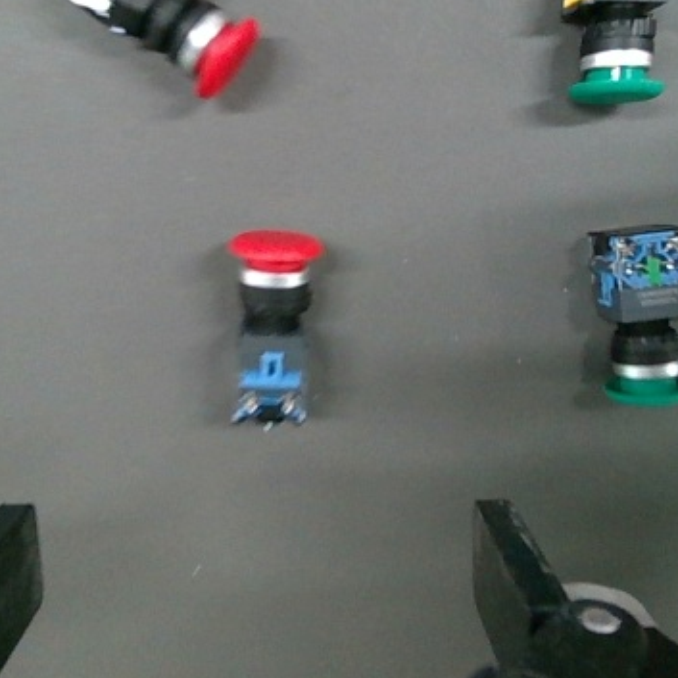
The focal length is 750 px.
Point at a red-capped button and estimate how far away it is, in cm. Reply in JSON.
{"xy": [225, 54], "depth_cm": 28.9}
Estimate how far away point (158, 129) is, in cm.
32.7
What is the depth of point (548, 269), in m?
0.344
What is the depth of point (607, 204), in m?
0.342
